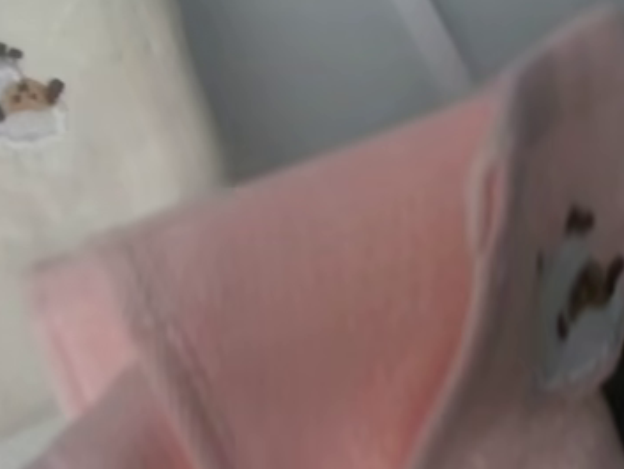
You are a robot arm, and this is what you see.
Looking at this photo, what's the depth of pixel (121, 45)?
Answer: Roughly 28.2 cm from the viewpoint.
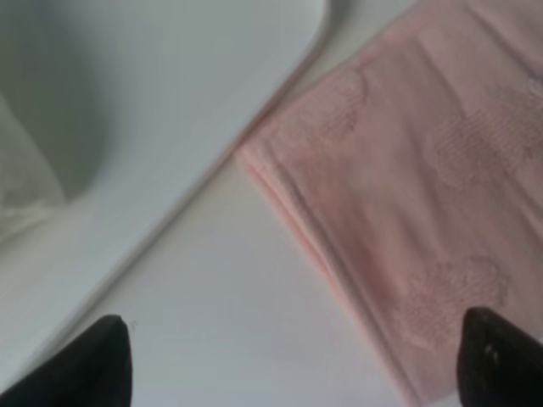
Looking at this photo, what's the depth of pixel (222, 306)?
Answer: Roughly 21.5 cm from the viewpoint.
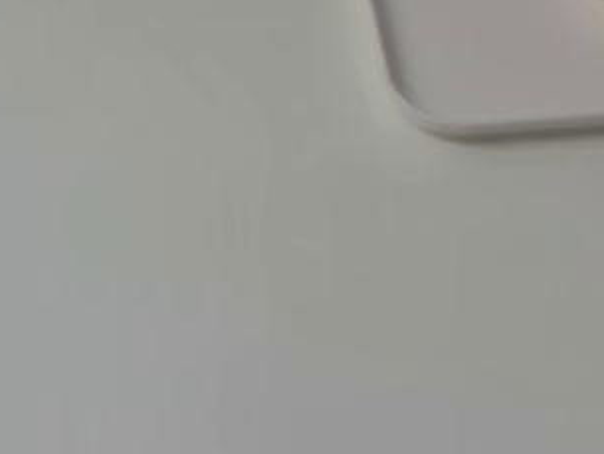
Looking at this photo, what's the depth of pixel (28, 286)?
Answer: Roughly 48.1 cm from the viewpoint.
